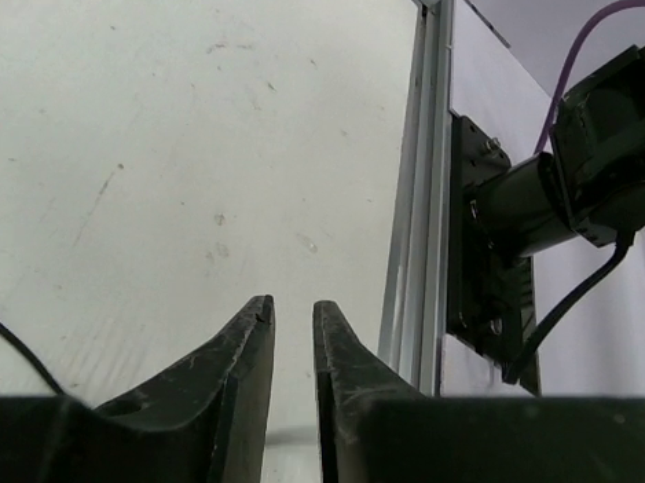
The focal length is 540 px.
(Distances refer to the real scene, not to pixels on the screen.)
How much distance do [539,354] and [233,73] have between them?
0.299 m

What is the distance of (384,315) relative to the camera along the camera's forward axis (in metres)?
0.297

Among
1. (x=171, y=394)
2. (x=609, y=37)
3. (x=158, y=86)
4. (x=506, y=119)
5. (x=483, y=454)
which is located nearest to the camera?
(x=483, y=454)

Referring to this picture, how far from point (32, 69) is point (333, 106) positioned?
0.590 feet

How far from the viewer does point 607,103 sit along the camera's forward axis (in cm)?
30.1

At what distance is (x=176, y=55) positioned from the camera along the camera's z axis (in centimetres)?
26.7

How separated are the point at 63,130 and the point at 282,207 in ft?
0.355

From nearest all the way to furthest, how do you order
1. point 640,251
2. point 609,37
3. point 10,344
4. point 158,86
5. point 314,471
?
1. point 10,344
2. point 314,471
3. point 158,86
4. point 609,37
5. point 640,251

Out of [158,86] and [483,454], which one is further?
[158,86]

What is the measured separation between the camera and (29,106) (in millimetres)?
205

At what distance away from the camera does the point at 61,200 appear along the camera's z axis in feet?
0.652

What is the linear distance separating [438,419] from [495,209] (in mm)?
361

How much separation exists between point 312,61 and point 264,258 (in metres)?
0.154

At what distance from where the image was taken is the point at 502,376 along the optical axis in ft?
1.144

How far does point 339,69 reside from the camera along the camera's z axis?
36.3 cm

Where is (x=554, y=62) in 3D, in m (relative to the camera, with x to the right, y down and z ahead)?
(0.262, -0.202, 0.614)

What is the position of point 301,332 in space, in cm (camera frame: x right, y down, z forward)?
(-1.0, 4.3, 25.2)

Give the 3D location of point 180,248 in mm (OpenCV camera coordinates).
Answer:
(-59, 3, 225)

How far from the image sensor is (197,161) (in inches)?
9.84

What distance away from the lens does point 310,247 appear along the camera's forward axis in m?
0.279

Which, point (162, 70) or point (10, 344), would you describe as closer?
point (10, 344)

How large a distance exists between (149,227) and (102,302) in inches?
1.52

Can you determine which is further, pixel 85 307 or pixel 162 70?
pixel 162 70
